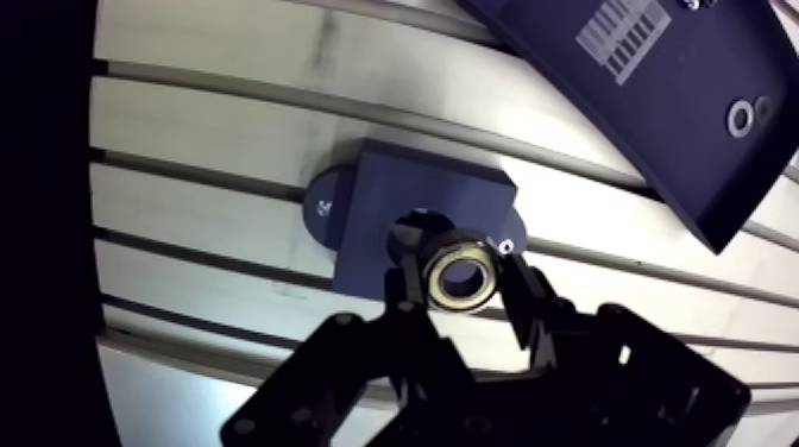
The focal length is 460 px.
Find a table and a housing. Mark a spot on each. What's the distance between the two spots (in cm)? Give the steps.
Table: at (214, 130), depth ≈ 21.5 cm
Housing: at (381, 202), depth ≈ 20.8 cm
Gap in the image plane ≈ 9.2 cm
Depth gap = 21.5 - 20.8 = 0.7 cm
Straight-line distance = √(gap in the image plane² + depth gap²) = √(9.2² + 0.7²) = 9.2 cm
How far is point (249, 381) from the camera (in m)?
0.277
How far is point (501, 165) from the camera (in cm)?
22.7
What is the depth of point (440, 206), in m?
0.209
